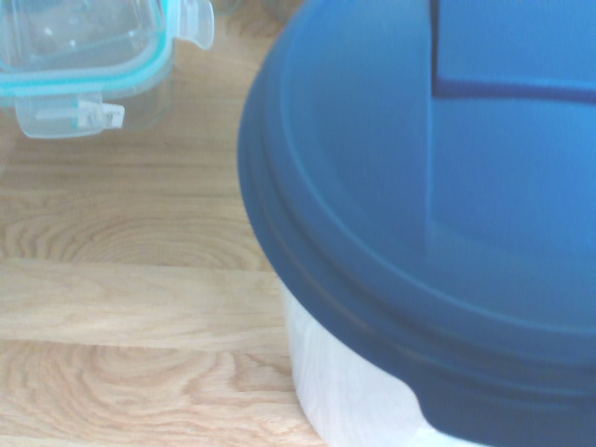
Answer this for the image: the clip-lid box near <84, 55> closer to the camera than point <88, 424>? Nope.
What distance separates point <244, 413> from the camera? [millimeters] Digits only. 298
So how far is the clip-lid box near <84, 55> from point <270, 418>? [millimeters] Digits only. 241
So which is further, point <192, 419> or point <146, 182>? point <146, 182>
